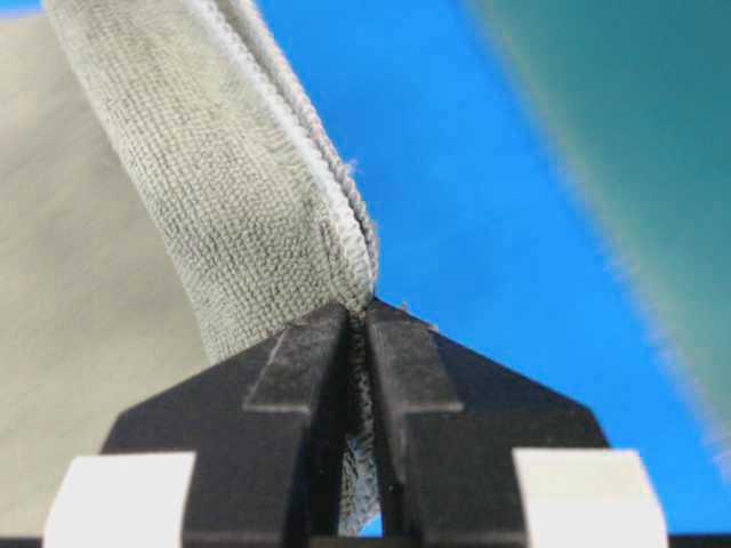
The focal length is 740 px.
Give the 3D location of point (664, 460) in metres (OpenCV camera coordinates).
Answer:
(0.143, 0.083, 0.350)

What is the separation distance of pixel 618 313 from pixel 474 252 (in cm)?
7.9

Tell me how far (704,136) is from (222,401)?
301 mm

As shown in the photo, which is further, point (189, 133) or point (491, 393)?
point (189, 133)

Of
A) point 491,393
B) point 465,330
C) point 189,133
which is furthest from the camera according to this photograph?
point 465,330

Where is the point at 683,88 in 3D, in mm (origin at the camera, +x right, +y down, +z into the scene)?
(145, -88, 332)

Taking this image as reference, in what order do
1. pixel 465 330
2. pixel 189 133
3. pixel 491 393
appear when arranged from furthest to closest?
pixel 465 330, pixel 189 133, pixel 491 393

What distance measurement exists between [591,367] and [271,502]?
0.297m

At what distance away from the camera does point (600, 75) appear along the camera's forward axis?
36.2 cm

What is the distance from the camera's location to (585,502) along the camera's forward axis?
79 millimetres

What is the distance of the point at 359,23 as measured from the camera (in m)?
0.357

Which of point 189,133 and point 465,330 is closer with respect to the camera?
point 189,133

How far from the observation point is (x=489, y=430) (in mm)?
90

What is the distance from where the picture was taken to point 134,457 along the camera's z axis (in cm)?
8.3

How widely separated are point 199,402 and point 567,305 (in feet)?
0.921

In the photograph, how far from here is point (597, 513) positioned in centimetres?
7.9

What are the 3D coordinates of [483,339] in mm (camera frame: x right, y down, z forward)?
(56, 25, 337)

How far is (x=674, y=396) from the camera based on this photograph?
35.9 cm

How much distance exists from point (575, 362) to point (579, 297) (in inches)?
1.25

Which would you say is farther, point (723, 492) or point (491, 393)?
point (723, 492)

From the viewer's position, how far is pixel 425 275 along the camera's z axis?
0.336 m

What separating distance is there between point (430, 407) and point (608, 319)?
0.926 ft

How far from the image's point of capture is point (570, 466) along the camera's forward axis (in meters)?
0.082
